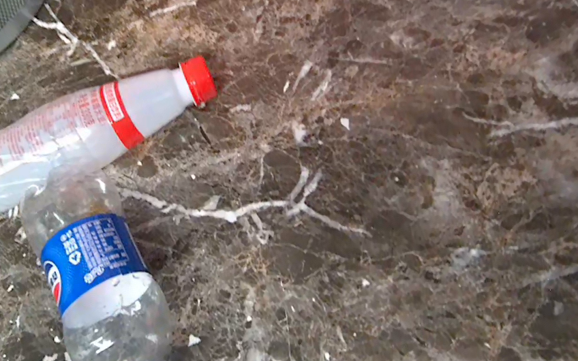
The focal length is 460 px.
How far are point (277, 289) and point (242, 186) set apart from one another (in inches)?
2.69

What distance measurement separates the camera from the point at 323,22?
13.24 inches

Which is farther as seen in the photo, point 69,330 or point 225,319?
point 225,319

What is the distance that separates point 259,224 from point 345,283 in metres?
0.06

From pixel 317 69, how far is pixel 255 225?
0.11 meters

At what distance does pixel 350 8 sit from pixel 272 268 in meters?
0.18

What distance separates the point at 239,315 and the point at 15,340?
0.17 metres

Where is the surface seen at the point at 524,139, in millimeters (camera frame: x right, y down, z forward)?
(132, -23, 288)

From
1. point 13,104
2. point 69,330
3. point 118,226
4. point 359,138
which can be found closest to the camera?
point 69,330

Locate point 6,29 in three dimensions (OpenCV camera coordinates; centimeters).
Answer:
(-26.0, -12.9, 38.3)

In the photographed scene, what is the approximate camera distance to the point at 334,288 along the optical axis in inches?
11.11

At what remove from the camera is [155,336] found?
25.6cm

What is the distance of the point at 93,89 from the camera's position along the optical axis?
0.993ft

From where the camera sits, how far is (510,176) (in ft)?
0.93

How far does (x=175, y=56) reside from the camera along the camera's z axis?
35.5 cm

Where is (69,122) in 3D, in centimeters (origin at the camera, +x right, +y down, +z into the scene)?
(-14.9, -3.6, 29.1)

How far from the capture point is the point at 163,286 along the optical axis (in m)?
0.30

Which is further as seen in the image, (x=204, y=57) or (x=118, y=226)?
(x=204, y=57)

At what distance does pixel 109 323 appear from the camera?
0.24 metres

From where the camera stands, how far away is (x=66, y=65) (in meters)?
0.38

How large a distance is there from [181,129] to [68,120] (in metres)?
0.08

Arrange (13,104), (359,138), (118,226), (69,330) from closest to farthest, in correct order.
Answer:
(69,330) < (118,226) < (359,138) < (13,104)

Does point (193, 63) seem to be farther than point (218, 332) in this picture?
Yes
